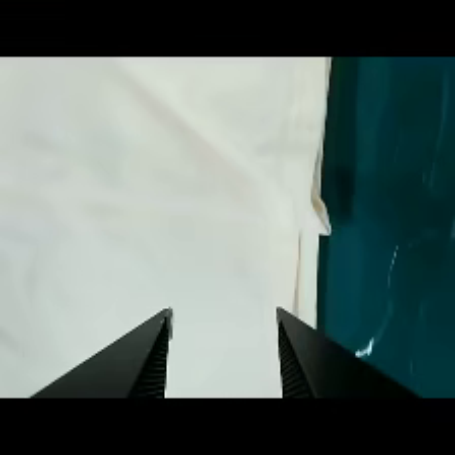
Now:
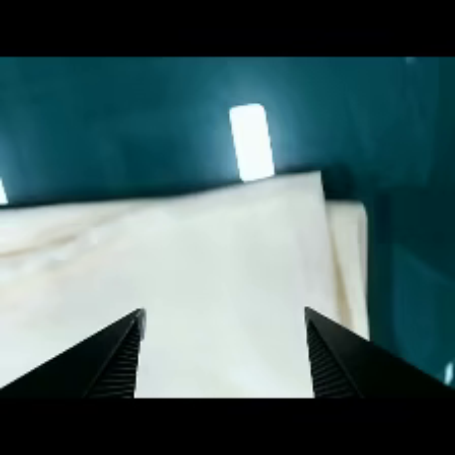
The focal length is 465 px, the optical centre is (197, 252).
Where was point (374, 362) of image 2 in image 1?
on the gripper
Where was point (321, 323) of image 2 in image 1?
on the gripper
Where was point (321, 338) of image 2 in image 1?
on the gripper
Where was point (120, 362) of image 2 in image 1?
on the gripper
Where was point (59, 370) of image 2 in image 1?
on the gripper
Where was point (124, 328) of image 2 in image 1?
on the gripper
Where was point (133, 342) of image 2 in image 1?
on the gripper
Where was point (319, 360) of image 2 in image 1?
on the gripper
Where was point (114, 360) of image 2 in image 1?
on the gripper
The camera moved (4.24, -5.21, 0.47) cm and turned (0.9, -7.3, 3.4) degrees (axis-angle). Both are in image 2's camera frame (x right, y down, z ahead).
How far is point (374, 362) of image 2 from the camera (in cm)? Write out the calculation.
In image 1: it moves with the camera, so can't triangulate
Depth by eye ≈ 12.3 cm
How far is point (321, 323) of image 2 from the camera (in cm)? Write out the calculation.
In image 1: it moves with the camera, so can't triangulate
Depth by eye ≈ 15.8 cm
